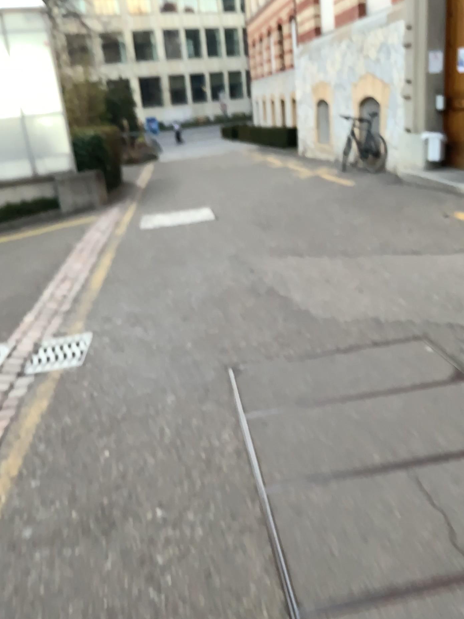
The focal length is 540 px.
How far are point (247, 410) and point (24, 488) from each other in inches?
40.9

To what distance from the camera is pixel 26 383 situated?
3.28m

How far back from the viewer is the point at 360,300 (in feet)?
12.6

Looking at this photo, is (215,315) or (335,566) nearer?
(335,566)

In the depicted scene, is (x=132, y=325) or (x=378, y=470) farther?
(x=132, y=325)

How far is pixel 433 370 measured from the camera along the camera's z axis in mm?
2789

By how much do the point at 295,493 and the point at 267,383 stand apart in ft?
2.95

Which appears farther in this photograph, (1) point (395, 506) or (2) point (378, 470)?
(2) point (378, 470)

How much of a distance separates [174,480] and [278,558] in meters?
0.59

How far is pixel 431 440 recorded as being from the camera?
2.24 meters

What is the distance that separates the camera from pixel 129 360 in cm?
336

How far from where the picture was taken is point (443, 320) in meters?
3.36

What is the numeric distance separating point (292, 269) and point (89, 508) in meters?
3.02

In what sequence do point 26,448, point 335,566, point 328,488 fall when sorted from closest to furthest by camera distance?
1. point 335,566
2. point 328,488
3. point 26,448

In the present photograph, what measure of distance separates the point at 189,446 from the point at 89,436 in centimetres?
53

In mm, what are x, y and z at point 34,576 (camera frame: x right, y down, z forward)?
(-656, 886, 1811)

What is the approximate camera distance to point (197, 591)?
1660mm

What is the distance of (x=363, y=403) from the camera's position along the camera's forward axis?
8.43 feet

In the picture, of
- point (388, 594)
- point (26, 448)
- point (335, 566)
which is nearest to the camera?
point (388, 594)

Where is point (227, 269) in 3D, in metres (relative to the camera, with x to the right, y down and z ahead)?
(-0.04, -0.36, 4.90)

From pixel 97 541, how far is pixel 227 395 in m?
1.05

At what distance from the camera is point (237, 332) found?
11.7 ft

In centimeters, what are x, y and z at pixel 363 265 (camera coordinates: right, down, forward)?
(111, -38, 460)
